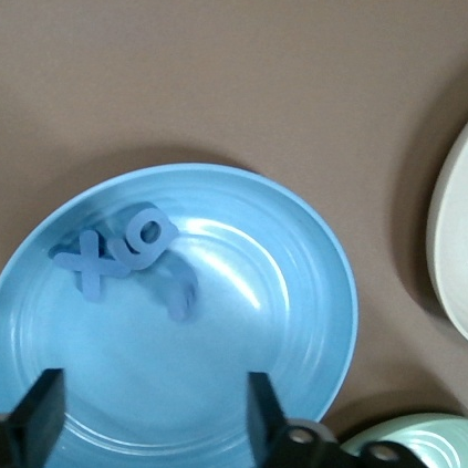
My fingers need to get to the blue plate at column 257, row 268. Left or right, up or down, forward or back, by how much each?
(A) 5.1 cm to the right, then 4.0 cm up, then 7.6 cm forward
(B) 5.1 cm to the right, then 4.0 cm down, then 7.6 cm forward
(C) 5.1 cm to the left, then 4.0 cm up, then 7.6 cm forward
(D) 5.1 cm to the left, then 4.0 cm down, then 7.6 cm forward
A

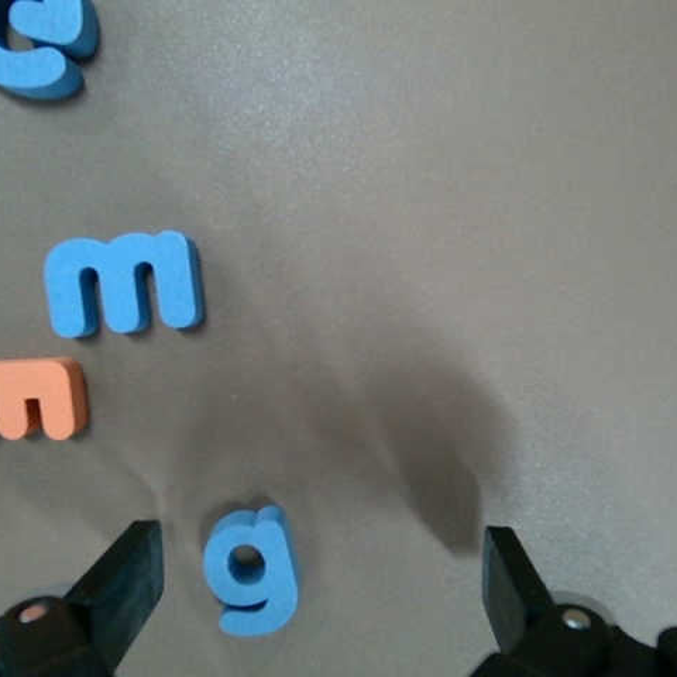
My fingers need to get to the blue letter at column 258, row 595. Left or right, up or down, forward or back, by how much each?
1.6 cm to the left, then 0.4 cm down, then 1.8 cm back.

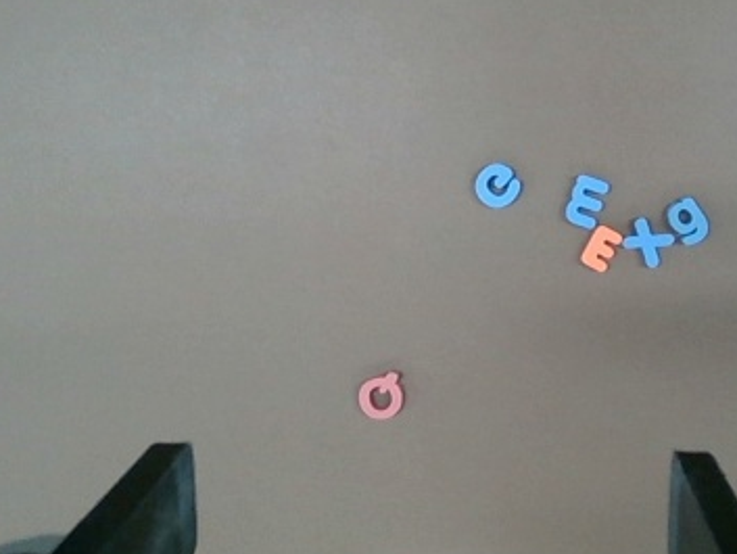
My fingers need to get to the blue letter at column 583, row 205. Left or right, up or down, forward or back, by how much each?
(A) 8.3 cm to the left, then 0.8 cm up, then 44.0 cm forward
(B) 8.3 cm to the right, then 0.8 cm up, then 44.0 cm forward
B

